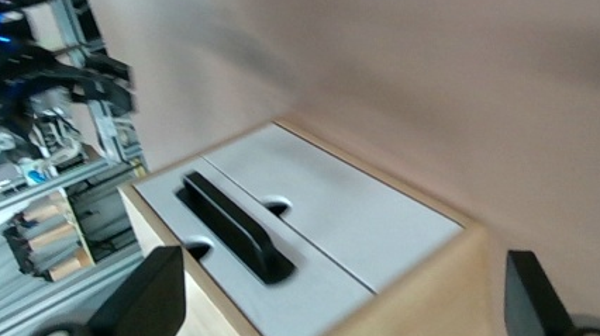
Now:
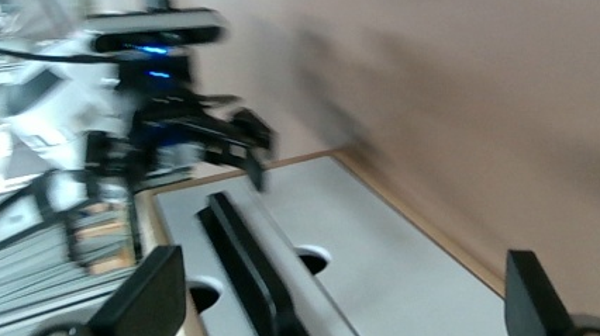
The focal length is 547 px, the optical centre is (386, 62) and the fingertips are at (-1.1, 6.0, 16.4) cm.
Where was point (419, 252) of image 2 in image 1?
[358, 184]
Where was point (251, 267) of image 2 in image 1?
[232, 220]
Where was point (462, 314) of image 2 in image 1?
[393, 219]
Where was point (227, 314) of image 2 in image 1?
[221, 258]
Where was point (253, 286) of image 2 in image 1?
[238, 234]
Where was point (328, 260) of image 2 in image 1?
[288, 204]
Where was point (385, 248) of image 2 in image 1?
[332, 186]
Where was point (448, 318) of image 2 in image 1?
[384, 224]
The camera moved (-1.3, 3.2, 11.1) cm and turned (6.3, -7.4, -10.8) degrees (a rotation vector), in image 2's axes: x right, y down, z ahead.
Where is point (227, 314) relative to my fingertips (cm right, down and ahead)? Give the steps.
In image 1: (221, 258)
Lens distortion: small, but the parallax is too slight for a reliable depth
Depth by eye ~ 34.8 cm
Right of the camera ~ -10.2 cm
Down from the camera ~ 16.2 cm
Offset = (right, down, depth) - fingertips = (-10.2, 16.2, 34.8) - (-1.1, 6.0, 16.4) = (-9.1, 10.2, 18.4) cm
Between the fingers? no
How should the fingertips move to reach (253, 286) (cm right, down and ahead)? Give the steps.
In image 1: (238, 234)
Lens distortion: small, but the parallax is too slight for a reliable depth
Depth by eye ~ 34.9 cm
Right of the camera ~ -8.6 cm
Down from the camera ~ 14.4 cm
Offset = (right, down, depth) - fingertips = (-8.6, 14.4, 34.9) - (-1.1, 6.0, 16.4) = (-7.5, 8.4, 18.5) cm
Between the fingers? no
